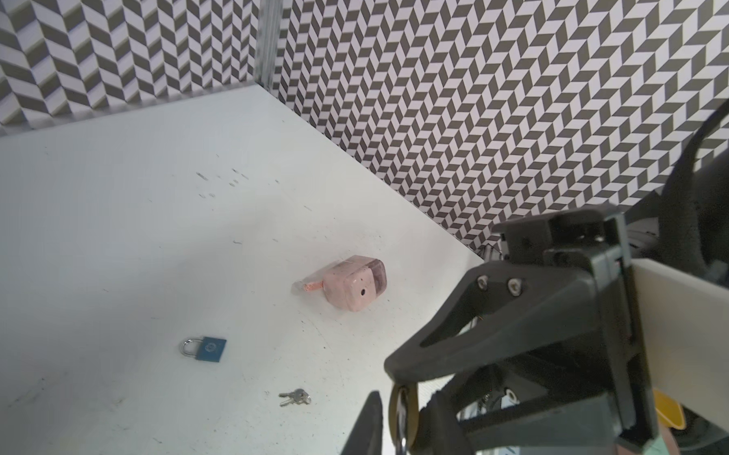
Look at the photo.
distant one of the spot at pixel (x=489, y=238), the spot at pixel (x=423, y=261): the spot at pixel (x=489, y=238)
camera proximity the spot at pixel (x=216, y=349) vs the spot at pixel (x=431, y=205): the spot at pixel (x=216, y=349)
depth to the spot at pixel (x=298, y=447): 31 cm
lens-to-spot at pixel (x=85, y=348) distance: 31 cm
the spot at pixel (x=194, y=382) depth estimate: 32 cm
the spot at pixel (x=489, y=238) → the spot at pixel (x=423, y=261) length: 26 cm
